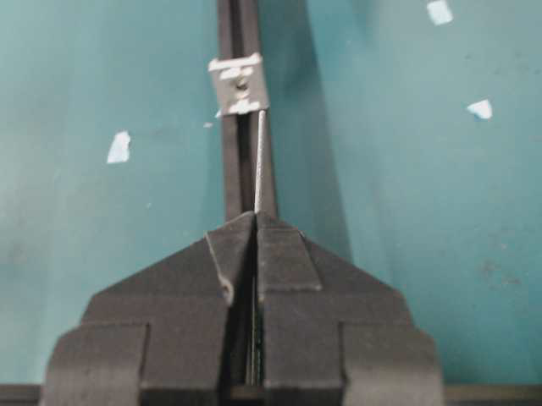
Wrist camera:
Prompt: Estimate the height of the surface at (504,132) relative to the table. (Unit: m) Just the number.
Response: 0.000

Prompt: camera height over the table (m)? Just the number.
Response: 0.212

